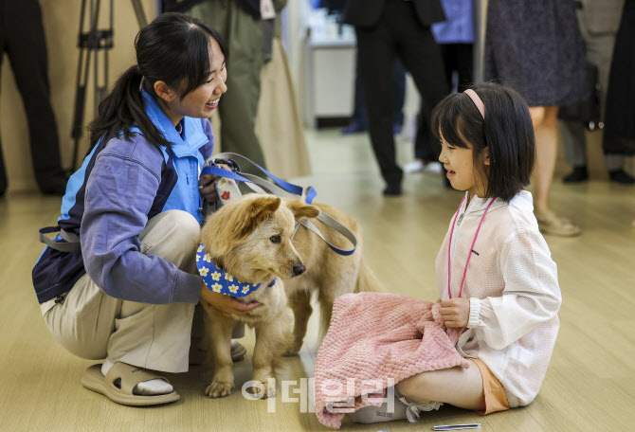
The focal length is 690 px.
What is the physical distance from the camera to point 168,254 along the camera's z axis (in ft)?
5.58

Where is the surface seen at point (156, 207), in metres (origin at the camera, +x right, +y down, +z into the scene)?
(-0.41, -0.02, 1.76)

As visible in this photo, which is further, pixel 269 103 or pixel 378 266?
pixel 269 103

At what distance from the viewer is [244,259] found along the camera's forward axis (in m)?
1.61

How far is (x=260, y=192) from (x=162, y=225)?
0.36m

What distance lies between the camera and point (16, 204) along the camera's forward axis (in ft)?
13.5

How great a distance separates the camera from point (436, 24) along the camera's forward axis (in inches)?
161

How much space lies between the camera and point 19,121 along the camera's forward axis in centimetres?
444

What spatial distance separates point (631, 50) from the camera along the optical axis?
12.3ft

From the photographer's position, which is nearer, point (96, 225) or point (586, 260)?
point (96, 225)

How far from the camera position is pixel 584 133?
4609mm

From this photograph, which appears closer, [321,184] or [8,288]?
[8,288]

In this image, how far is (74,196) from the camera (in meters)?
1.73

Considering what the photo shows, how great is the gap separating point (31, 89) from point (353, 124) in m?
4.19

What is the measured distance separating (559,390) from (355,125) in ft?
20.1

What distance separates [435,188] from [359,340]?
2996 mm

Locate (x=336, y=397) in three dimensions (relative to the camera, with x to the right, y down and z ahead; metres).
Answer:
(0.04, 0.40, 1.53)

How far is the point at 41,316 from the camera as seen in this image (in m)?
2.34

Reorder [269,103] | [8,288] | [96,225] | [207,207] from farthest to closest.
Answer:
[269,103] → [8,288] → [207,207] → [96,225]

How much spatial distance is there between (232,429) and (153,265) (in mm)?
422

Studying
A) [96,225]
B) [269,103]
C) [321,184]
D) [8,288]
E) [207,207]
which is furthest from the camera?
[321,184]

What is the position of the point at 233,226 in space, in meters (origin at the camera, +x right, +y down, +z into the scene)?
(-0.19, 0.02, 1.57)

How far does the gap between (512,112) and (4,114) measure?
12.4 feet
